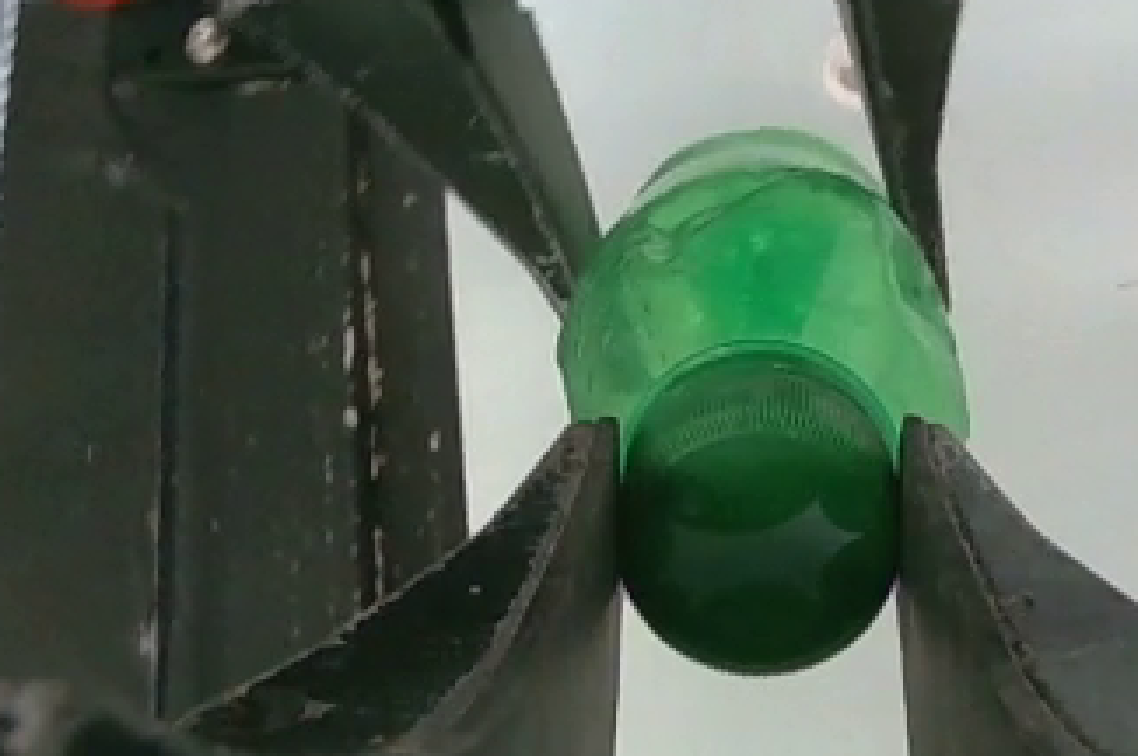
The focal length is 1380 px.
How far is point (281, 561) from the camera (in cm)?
42.1
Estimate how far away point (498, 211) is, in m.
0.219
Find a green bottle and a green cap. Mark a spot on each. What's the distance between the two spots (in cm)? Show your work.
Green bottle: pixel (754, 320), depth ≈ 15.7 cm
Green cap: pixel (754, 477), depth ≈ 13.9 cm
Offset across the image ≈ 1.6 cm
Depth offset = 15.7 - 13.9 = 1.8 cm
Straight-line distance = √(offset across the image² + depth offset²) = √(1.6² + 1.8²) = 2.4 cm
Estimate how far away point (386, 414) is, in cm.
44.8
